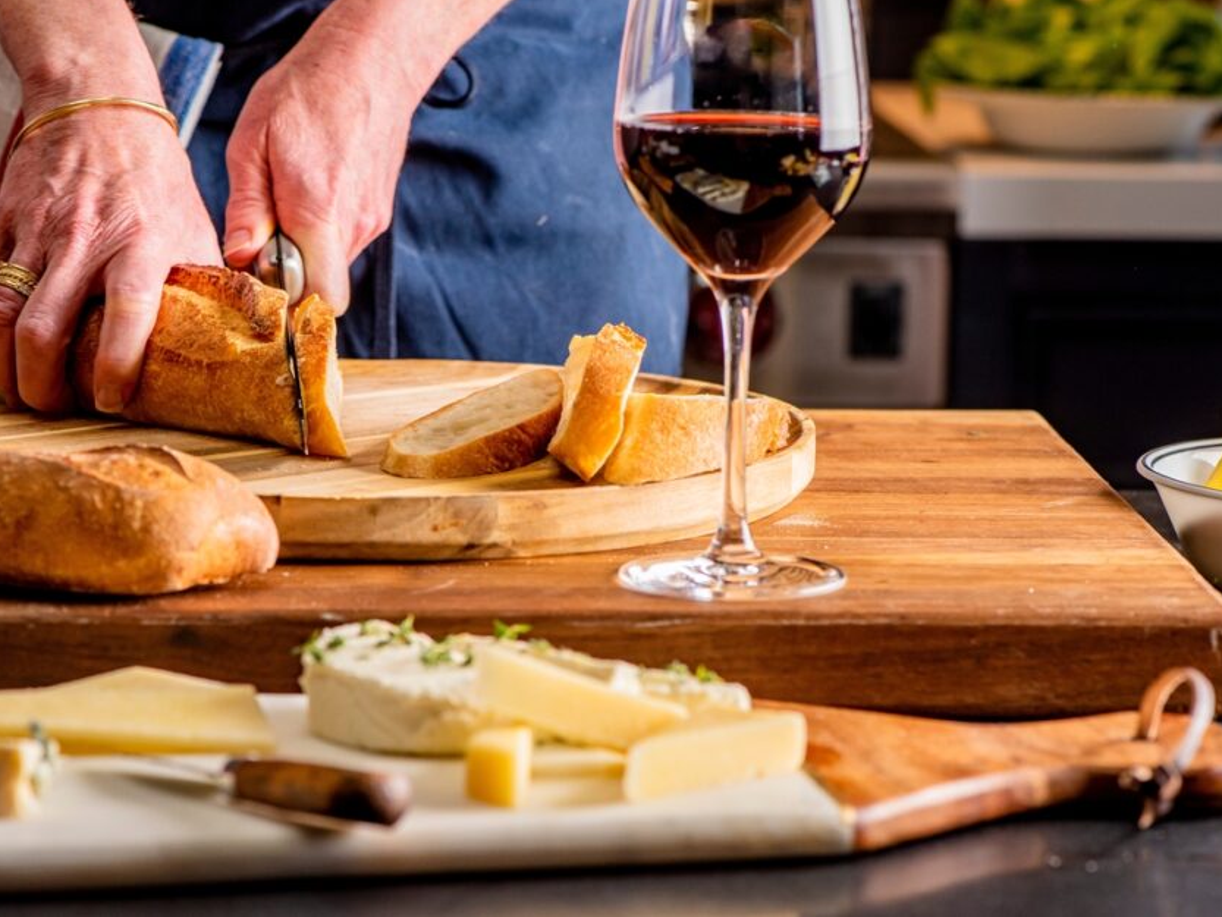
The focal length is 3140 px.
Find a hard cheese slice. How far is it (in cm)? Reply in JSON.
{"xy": [568, 702], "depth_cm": 91.9}
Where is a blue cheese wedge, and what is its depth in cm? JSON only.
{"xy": [440, 687], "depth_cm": 93.6}
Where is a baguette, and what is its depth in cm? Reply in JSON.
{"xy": [228, 363], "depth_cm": 126.4}
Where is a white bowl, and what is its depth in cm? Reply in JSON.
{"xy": [1096, 119], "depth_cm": 227.7}
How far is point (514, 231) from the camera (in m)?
1.670
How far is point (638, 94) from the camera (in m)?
1.047
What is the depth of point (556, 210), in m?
1.674
